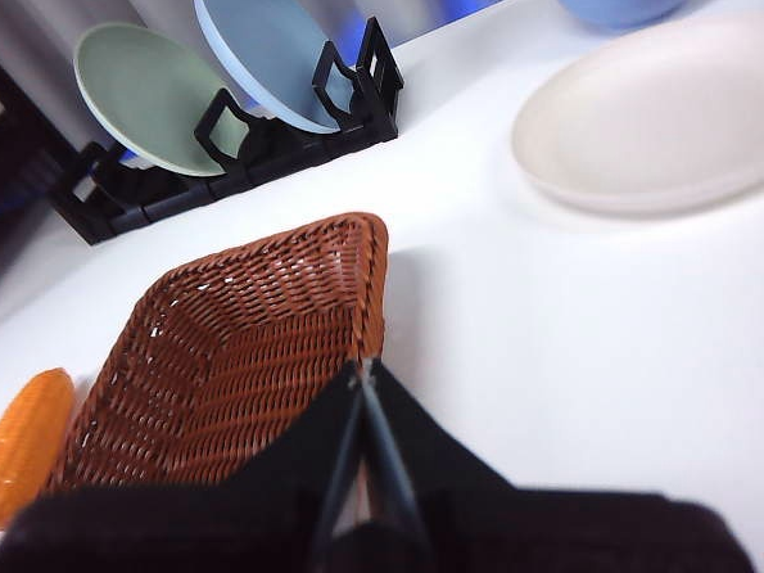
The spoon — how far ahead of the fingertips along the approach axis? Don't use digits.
Not in this picture.

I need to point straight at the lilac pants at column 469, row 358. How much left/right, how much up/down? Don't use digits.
Lilac pants not found.

how much do we translate the arm in the plane at right angles to the fingers to target the white plate at column 649, row 116
Don't use digits.
Right: eight inches / up: one inch.

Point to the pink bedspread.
Not found.

